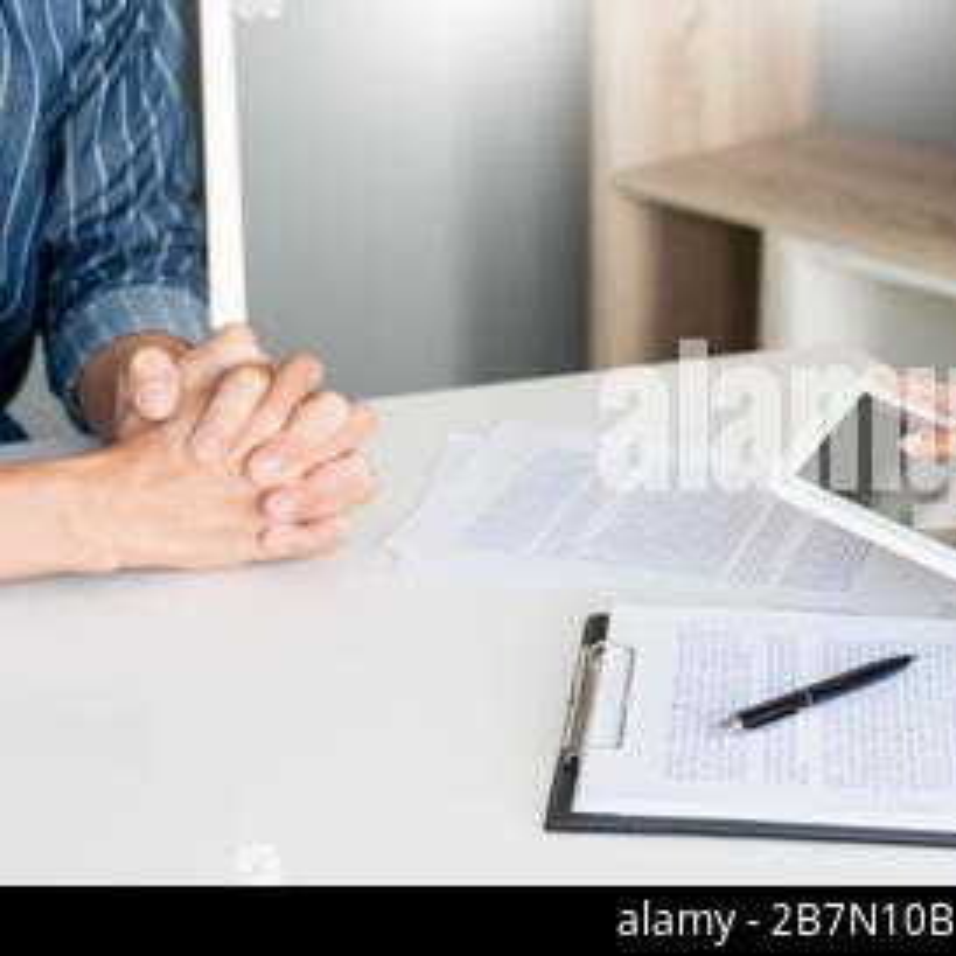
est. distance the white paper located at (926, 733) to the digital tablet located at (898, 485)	0.18 meters
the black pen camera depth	1.58 meters
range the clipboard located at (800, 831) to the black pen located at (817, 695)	0.11 meters
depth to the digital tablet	1.70 meters
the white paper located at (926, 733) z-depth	1.56 meters
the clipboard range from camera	1.49 meters
